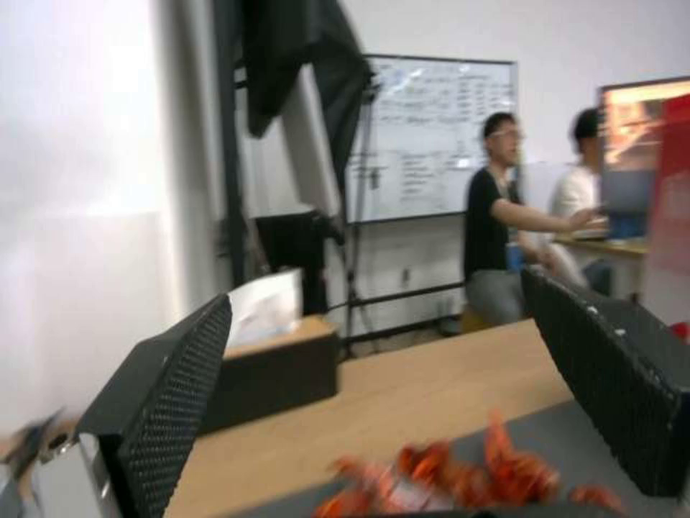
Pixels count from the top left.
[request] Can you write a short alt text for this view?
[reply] A gripper's two black textured fingers over a table with crumpled orange-red items, with a whiteboard and seated people blurred behind.
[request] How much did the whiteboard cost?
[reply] Can't tell from the photo.
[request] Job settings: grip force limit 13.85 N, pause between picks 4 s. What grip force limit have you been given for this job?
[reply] The grip force limit is 13.85 N.
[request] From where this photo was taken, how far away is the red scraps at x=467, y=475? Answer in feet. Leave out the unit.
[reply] 1.1
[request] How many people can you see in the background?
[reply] There are two people in the background.
